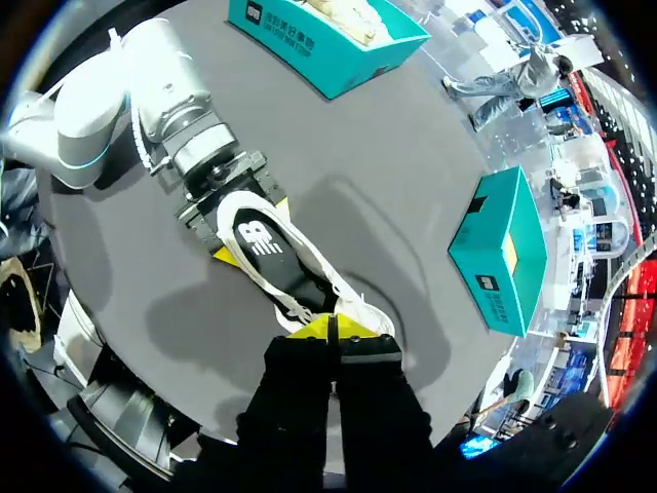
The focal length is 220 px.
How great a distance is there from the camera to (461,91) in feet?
1.610

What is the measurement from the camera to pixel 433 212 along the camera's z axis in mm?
432

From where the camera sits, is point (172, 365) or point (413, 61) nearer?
point (172, 365)

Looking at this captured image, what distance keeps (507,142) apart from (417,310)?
2.769ft

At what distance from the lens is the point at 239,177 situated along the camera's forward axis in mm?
241

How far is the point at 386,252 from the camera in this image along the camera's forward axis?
0.382 metres

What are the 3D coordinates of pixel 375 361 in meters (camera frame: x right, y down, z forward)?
(0.017, 0.051, 0.077)

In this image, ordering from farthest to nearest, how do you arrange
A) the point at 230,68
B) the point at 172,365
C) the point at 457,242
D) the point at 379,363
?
the point at 457,242, the point at 230,68, the point at 172,365, the point at 379,363

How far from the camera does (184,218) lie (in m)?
0.211

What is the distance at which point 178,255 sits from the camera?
0.847 feet

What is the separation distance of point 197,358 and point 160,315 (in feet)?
0.291

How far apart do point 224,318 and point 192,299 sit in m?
0.056

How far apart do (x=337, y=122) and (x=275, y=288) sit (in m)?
0.301

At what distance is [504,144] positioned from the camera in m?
0.629

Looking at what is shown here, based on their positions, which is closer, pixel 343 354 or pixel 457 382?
pixel 343 354

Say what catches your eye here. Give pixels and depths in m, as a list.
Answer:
- shoe (267, 251): 0.269 m

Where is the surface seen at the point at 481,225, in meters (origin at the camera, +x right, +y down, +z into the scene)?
(0.327, -0.024, 0.397)

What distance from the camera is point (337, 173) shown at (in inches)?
14.00
